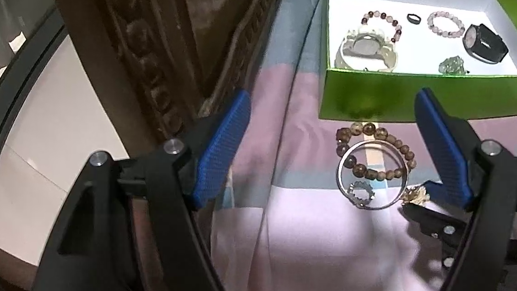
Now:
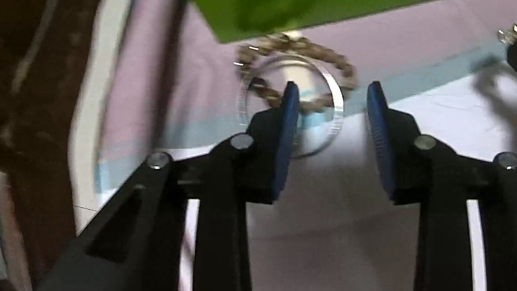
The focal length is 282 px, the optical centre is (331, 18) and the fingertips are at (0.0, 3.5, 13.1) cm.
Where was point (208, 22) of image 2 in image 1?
[319, 103]
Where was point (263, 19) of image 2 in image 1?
[357, 110]
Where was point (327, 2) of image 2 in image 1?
[401, 109]
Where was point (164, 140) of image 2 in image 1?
[274, 178]
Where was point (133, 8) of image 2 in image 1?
[260, 72]
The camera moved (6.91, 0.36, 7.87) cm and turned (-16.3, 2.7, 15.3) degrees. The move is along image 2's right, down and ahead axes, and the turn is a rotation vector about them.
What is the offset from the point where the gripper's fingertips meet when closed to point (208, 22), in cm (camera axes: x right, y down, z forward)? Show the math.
Same point in image 1: (319, 103)
Lens distortion: too large to triangulate
Estimated depth ≈ 16.2 cm
Right of the camera ≈ -7.6 cm
Down from the camera ≈ 0.3 cm
Offset = (right, down, depth) - fingertips = (-7.6, 0.3, 16.2) - (0.0, 3.5, 13.1) = (-7.6, -3.2, 3.1) cm
Would the fingertips close on that exact spot? no
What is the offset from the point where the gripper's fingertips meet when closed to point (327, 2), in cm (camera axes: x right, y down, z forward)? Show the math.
Same point in image 1: (401, 109)
Lens distortion: too large to triangulate
Estimated depth ≈ 17.3 cm
Right of the camera = (x - centre x) * depth / focal length = (327 - 331) * 17.3 / 282 = -0.2 cm
Down from the camera = (y - centre y) * depth / focal length = (2 - 18) * 17.3 / 282 = -1.0 cm
Offset = (right, down, depth) - fingertips = (-0.2, -1.0, 17.3) - (0.0, 3.5, 13.1) = (-0.2, -4.5, 4.2) cm
Would the fingertips close on that exact spot? no
